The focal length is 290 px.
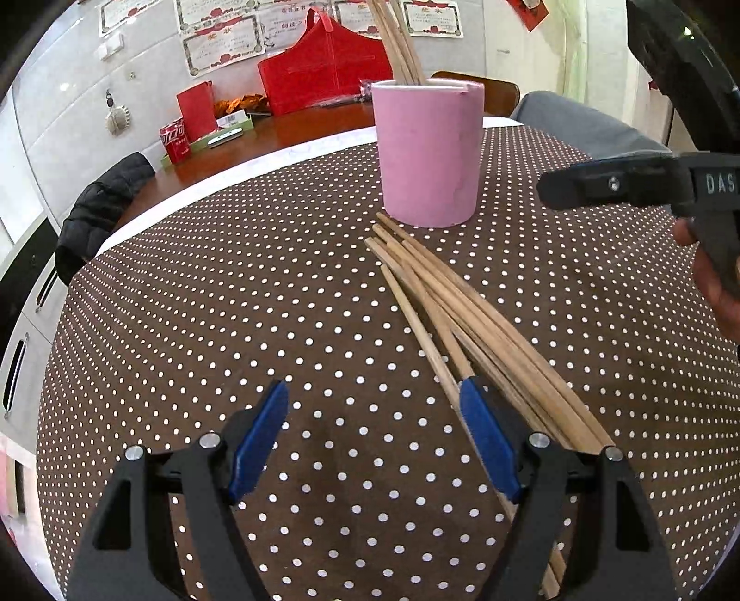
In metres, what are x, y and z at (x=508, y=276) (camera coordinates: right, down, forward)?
(0.088, -0.021, 0.171)

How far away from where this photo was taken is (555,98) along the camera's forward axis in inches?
16.27

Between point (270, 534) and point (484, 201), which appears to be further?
point (484, 201)

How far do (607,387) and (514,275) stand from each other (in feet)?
0.311

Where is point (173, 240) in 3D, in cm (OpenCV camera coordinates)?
(-22.1, -7.6, 25.3)

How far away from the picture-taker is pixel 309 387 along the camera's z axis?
5.45 inches

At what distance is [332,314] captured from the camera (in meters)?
0.165

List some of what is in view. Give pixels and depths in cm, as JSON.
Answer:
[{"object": "pink cylindrical cup", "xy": [428, 157], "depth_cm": 16.8}]

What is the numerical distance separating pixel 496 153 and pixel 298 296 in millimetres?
317

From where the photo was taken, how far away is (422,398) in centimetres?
12.8

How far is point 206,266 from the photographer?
211mm

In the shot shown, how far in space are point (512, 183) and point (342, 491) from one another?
303 mm

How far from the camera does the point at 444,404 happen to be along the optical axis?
12.5 cm

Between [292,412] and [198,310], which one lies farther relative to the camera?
[198,310]

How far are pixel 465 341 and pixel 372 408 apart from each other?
0.058 metres

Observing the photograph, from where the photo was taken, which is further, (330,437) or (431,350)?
(431,350)

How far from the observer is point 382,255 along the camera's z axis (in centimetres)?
19.0

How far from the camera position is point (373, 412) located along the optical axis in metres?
0.127
